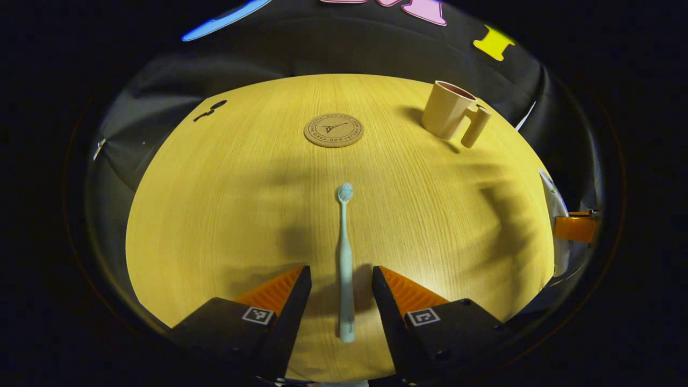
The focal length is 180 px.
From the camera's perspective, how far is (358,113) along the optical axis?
27.2cm

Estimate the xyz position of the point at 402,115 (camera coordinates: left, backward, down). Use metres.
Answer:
(-0.112, -0.277, -0.176)

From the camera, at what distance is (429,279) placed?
5.43 inches

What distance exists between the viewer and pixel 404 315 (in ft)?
0.230

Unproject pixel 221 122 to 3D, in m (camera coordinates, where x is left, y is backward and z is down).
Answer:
(0.254, -0.259, -0.176)

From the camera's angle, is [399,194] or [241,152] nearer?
[399,194]

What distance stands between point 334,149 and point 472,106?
232 mm

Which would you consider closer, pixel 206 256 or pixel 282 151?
pixel 206 256

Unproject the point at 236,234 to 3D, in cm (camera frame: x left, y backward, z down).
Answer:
(11.4, -15.5, 4.5)

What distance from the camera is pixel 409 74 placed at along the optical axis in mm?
416

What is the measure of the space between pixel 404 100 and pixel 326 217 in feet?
1.136

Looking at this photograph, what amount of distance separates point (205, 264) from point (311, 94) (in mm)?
392

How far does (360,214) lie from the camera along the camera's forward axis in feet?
0.573

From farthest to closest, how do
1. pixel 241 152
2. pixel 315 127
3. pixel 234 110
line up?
pixel 234 110 > pixel 315 127 > pixel 241 152

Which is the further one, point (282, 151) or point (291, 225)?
point (282, 151)

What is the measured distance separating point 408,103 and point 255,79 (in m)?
0.453

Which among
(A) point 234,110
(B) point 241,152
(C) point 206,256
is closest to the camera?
(C) point 206,256

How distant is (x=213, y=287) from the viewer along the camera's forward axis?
12.0cm

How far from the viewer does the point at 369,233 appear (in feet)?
0.540

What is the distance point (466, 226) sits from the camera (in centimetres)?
16.7

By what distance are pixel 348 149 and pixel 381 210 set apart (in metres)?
0.105

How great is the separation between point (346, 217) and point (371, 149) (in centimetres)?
11.6

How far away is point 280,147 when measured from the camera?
0.727 feet
